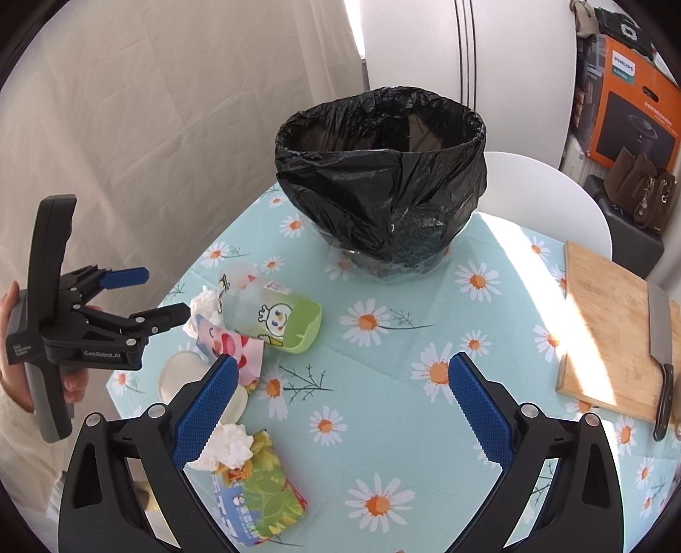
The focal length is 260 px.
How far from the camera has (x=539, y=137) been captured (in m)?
0.782

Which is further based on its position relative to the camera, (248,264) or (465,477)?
(248,264)

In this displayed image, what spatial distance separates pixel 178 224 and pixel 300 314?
0.513 m

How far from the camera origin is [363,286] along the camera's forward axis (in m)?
0.339

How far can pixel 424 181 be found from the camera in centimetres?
19.4

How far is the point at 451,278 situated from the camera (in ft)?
1.053

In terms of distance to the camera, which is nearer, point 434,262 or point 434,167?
point 434,167

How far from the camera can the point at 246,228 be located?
465mm

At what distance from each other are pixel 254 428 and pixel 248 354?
0.290ft

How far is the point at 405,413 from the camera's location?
9.26 inches

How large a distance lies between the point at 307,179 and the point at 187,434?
19.8cm

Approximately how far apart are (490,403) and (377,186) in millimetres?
177

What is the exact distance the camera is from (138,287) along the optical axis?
513 millimetres

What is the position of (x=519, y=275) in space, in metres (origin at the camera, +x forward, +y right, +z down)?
(0.303, 0.251, -0.010)

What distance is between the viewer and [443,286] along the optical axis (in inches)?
12.47

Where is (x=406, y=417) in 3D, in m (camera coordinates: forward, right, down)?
(0.232, 0.067, 0.135)

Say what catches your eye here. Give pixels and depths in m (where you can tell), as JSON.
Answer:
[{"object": "white chair", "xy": [545, 187], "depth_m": 0.356}, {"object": "black-lined bin", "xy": [379, 179], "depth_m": 0.195}, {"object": "wooden cutting board", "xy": [613, 323]}, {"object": "cleaver", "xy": [662, 336]}, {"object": "light blue daisy tablecloth", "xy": [383, 383], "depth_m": 0.260}, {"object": "brown handbag", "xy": [643, 187]}]

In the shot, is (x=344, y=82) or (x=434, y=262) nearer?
(x=434, y=262)
